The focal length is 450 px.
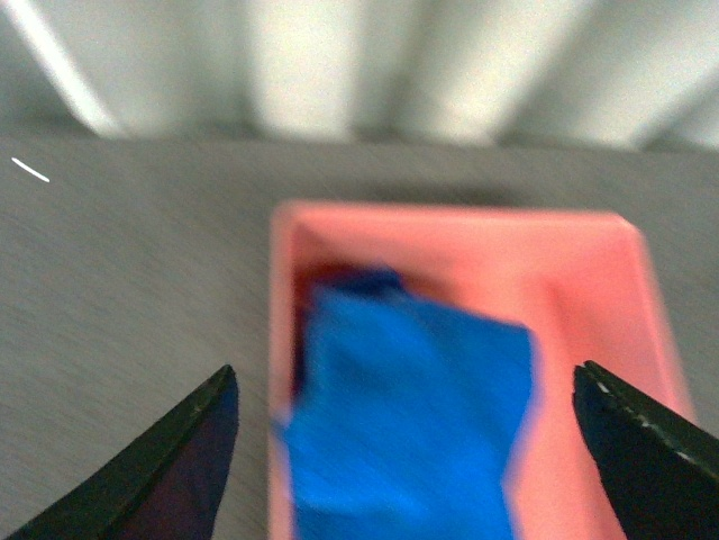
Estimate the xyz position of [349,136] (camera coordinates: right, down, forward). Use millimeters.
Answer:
(-10, -133, 430)

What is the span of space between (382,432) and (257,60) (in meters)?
0.280

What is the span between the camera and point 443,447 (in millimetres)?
251

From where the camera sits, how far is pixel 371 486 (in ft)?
0.763

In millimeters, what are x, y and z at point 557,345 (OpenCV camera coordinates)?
(169, 60, 380)

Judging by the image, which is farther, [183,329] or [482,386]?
[183,329]

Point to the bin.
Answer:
(584, 293)

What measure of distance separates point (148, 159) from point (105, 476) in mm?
379

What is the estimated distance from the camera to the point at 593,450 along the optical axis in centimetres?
9.4

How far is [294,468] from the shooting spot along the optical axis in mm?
225

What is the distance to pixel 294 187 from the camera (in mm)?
401

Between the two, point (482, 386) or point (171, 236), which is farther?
point (171, 236)

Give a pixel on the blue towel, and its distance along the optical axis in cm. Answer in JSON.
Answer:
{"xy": [416, 416], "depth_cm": 24.6}

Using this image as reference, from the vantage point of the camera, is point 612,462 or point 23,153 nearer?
point 612,462

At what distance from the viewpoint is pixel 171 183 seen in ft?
1.264

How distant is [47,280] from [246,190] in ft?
0.558

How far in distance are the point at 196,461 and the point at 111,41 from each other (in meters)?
0.339

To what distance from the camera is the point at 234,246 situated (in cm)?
37.5

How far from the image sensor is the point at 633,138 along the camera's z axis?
43.2 centimetres
